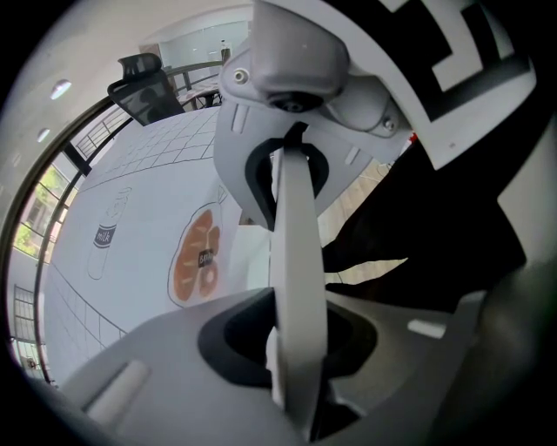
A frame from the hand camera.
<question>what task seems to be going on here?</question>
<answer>gripping a thin white object</answer>
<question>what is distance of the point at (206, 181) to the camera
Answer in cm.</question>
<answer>Estimated at 18.4 centimetres.</answer>
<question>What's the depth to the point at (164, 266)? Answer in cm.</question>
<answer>That's 12.0 centimetres.</answer>
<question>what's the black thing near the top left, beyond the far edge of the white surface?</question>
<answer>it's a black office chair.</answer>
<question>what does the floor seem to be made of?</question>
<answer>light wood or wood-look planks</answer>
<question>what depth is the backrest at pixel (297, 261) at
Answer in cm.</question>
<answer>Approximately 7.5 centimetres.</answer>
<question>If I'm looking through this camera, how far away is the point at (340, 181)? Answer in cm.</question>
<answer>About 8.4 centimetres from the camera.</answer>
